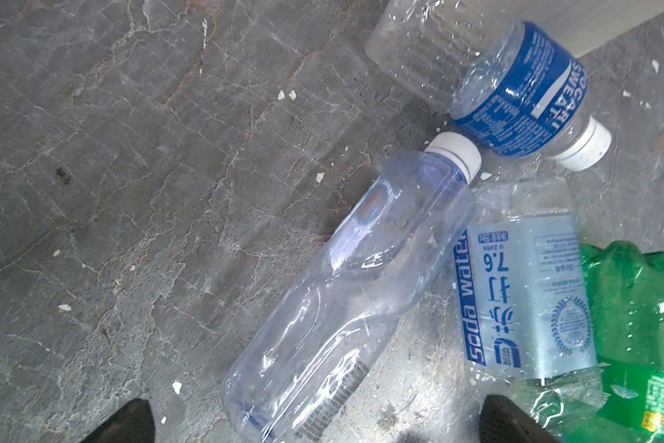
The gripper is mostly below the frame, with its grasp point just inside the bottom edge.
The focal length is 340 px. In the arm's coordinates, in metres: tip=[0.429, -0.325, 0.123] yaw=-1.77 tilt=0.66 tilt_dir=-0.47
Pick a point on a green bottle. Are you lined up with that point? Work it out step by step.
Green bottle: at (627, 439)
Spot straight below the gripper: (286, 368)
Gap right in the image: about 0.186 m
Gap up in the image: about -0.042 m
Image right, in the arm's axes = (cos(yaw), sin(yaw)) = (cos(-1.77), sin(-1.77)) = (-0.198, -0.980)
Image up, in the arm's axes = (-sin(yaw), cos(yaw)) = (0.980, -0.198)
Move = gap right * image right + gap up * image up = 0.186 * (-0.198, -0.980) + (-0.042) * (0.980, -0.198) = (-0.078, -0.174) m
Goal = tip + move = (0.429, -0.325) + (-0.078, -0.174) = (0.351, -0.499) m
Distance to move = sqrt((-0.078)^2 + (-0.174)^2) = 0.191 m
Lined up (within 0.02 m)? 0.191 >= 0.02, so no
